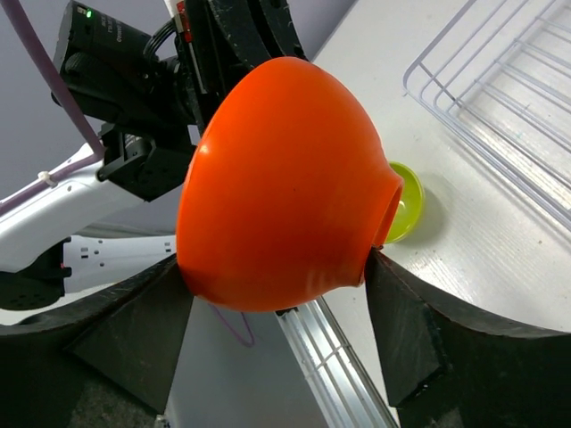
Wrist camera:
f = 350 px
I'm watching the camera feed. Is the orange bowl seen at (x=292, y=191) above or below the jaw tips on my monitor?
The orange bowl seen at (x=292, y=191) appears above the jaw tips in the image.

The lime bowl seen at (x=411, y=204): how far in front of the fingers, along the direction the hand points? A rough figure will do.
Something like 229 mm.

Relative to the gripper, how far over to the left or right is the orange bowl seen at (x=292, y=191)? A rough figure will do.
Around 5 mm to the right.

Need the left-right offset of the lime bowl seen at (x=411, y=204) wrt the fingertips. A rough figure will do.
From here, 163 mm to the right.

